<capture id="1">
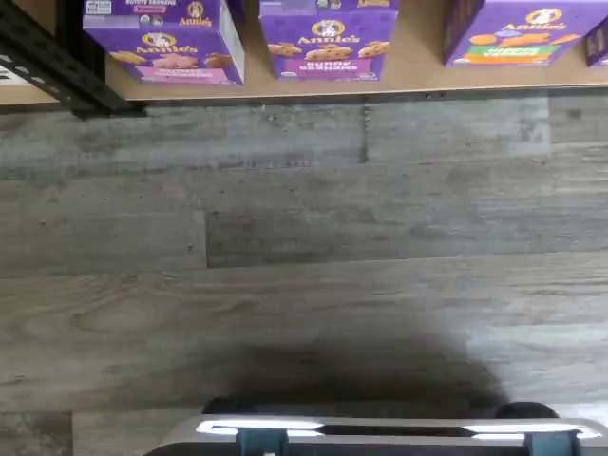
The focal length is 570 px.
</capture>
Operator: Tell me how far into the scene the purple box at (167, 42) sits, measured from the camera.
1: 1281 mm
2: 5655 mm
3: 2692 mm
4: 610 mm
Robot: 4
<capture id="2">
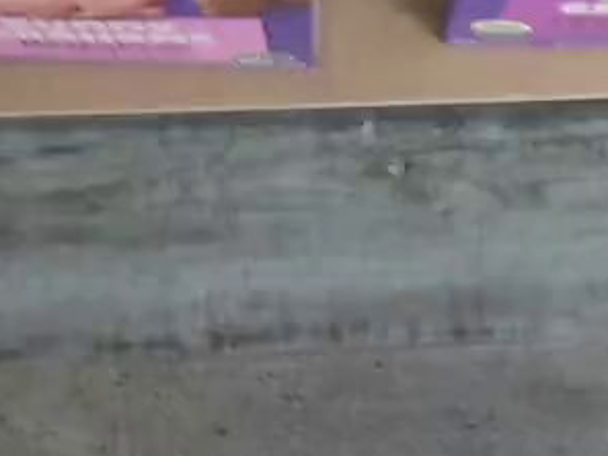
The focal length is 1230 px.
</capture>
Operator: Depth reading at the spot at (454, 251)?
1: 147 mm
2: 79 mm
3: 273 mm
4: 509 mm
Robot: 4
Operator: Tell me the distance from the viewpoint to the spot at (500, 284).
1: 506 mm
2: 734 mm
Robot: 1
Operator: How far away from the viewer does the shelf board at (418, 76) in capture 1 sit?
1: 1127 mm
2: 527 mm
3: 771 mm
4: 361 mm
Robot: 3
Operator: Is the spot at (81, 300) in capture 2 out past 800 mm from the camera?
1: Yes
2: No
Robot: 2
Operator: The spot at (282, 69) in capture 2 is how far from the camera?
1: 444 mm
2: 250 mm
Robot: 1
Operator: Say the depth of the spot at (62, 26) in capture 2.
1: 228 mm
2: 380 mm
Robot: 2
